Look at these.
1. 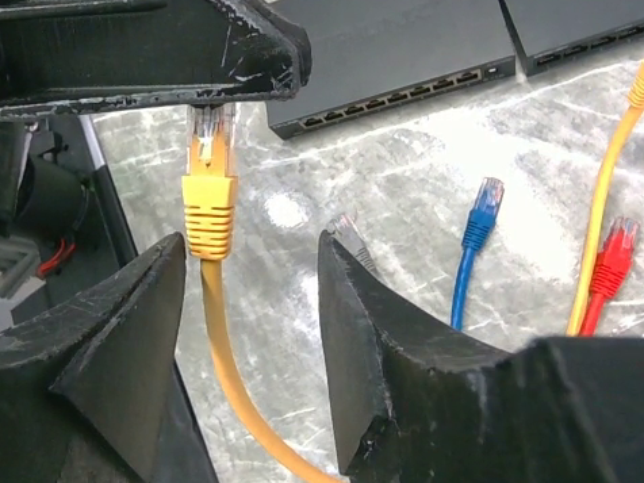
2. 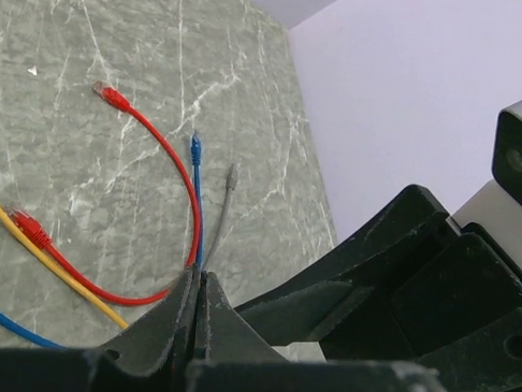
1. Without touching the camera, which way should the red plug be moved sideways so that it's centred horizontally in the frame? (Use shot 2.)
Right
